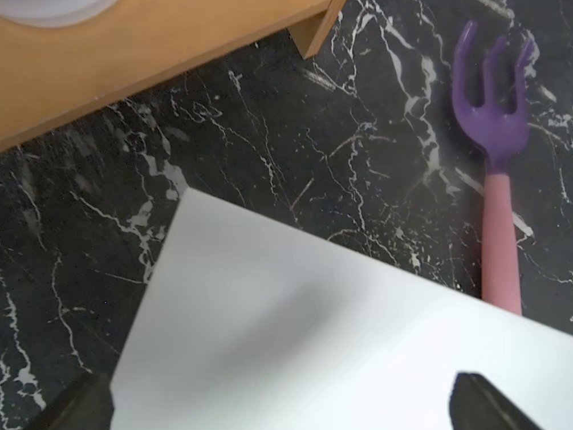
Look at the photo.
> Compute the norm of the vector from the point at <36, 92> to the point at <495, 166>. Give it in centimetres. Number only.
31.5
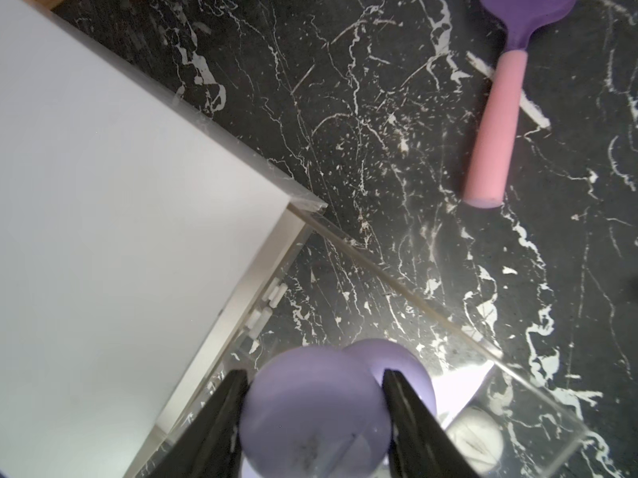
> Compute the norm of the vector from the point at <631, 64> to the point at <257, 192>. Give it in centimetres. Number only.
28.7
